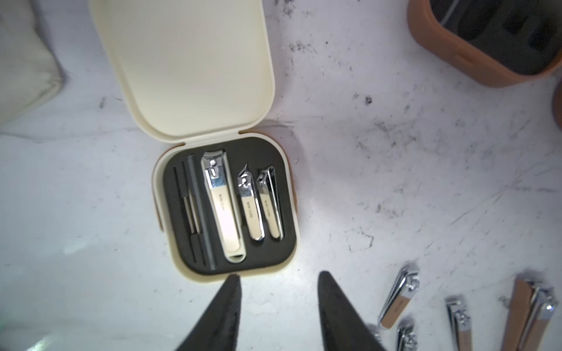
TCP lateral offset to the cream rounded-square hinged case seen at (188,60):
Left: 6.3 centimetres
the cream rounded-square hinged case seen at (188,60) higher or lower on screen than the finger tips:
Higher
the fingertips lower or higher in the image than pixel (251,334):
Higher
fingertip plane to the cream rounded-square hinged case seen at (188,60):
9.2 centimetres
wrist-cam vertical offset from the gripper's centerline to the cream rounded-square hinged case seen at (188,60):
Up: 9.1 centimetres
